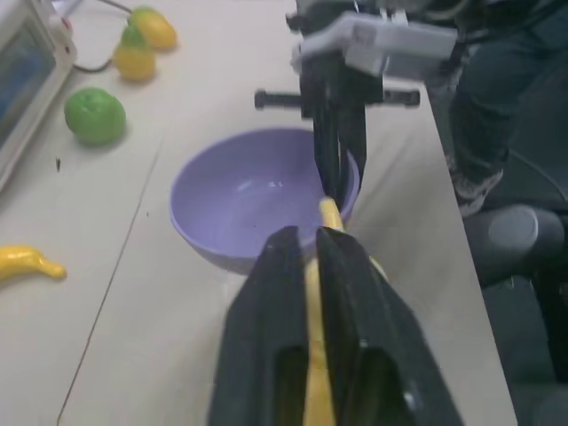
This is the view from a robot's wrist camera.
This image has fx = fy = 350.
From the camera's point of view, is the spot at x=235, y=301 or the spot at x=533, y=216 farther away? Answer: The spot at x=533, y=216.
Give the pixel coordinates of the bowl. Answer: x=248, y=191
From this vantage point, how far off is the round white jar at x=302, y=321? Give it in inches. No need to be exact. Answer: No round white jar in view.
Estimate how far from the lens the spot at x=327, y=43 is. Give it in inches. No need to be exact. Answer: 8 inches.
